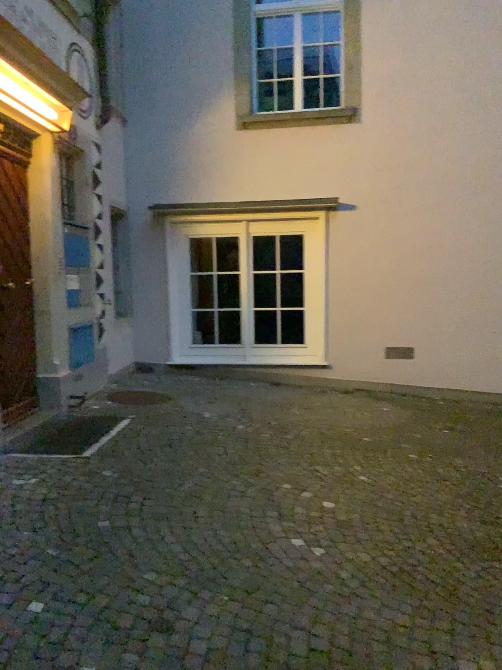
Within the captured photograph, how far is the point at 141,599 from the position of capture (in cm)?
238

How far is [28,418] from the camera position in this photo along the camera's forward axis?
15.4 feet

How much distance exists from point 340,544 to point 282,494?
2.06 ft

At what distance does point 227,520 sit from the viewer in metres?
3.12

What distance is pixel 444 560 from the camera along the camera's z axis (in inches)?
114

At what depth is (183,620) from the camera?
7.46 ft

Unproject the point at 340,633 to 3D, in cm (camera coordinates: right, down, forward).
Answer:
(37, 125, 227)

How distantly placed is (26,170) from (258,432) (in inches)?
115

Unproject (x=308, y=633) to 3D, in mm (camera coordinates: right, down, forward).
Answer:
(238, 1239, 2254)

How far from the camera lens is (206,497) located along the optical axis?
3.39 metres

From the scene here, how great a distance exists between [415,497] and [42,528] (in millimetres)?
2297

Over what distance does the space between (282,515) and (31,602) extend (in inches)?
56.5

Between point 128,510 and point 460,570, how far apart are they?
70.6 inches

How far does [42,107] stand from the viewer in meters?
4.42

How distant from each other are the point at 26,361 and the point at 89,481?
177 cm

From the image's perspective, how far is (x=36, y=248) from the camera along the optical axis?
4.74 meters

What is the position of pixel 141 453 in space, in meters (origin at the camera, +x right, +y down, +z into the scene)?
(-0.79, 0.91, 4.04)

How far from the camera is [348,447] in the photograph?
177 inches
